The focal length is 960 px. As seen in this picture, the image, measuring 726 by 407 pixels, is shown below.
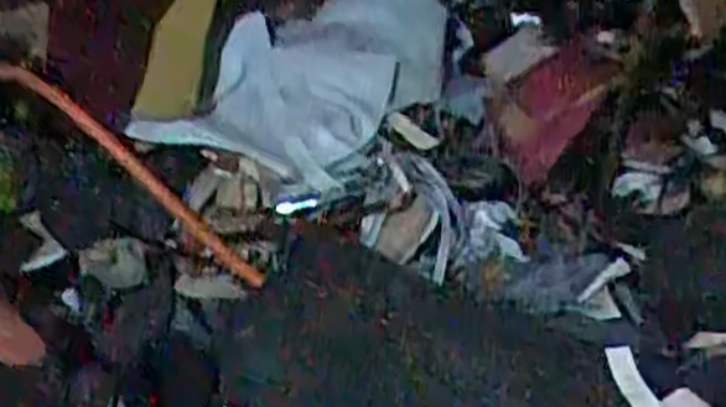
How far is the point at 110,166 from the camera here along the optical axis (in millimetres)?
1114

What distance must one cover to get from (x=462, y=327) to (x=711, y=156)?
0.36 metres

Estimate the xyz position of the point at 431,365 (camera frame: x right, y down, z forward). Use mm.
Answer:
(87, 205, 1212)

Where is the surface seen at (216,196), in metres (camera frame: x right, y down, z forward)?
(-0.186, -0.009, 1.211)

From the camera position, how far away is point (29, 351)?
2.973ft

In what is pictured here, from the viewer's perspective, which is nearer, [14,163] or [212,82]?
[14,163]

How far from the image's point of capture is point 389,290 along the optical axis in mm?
1193

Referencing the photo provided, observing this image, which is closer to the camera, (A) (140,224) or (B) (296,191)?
(A) (140,224)

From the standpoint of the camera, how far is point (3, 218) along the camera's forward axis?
1.06 meters

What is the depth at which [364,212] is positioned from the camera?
1.24 metres

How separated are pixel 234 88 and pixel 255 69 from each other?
3.9 centimetres

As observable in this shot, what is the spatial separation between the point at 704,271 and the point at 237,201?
1.984ft

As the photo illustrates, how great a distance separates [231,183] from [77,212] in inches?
8.77

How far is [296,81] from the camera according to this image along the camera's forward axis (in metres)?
1.32

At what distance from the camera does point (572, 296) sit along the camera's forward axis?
115.1 centimetres

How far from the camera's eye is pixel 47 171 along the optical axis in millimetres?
1078

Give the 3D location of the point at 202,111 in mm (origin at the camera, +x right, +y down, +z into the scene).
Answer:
(-227, -130, 1347)

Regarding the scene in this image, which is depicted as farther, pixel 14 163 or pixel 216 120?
pixel 216 120

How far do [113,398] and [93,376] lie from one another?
0.03 m

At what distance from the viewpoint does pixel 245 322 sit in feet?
3.92

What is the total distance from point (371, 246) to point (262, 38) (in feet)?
1.13
